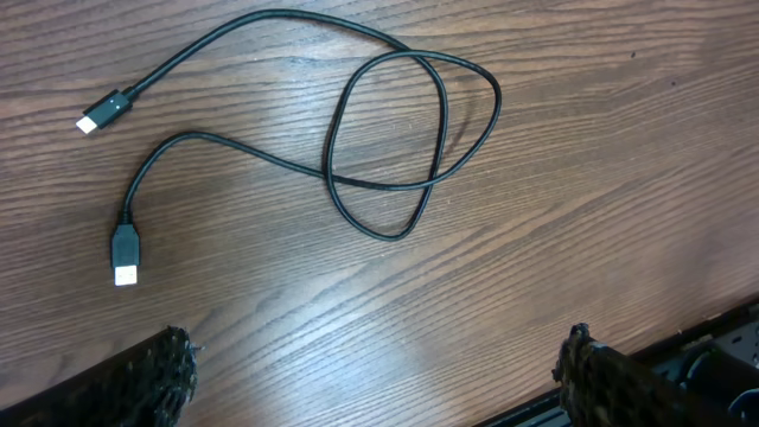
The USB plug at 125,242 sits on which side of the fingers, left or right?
Easy: left.
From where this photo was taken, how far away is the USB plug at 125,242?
I'd say 23.9 cm.
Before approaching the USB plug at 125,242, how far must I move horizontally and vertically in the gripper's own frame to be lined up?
Go 16.0 cm left and 4.9 cm down.
